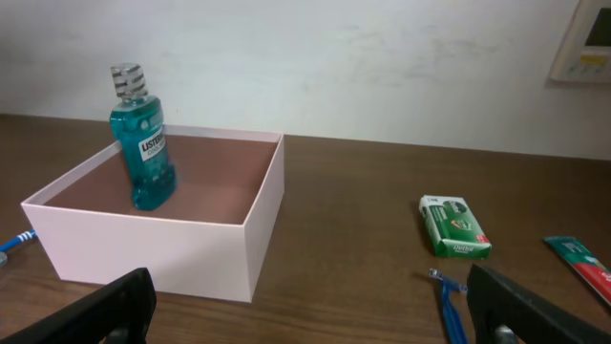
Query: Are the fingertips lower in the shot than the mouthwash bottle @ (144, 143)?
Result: yes
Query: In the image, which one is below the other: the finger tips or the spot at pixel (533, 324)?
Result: the spot at pixel (533, 324)
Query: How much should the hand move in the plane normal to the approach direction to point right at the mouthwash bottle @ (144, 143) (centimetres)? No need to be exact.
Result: left 18 cm, down 5 cm
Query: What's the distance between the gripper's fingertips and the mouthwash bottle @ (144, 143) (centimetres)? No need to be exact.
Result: roughly 32 cm
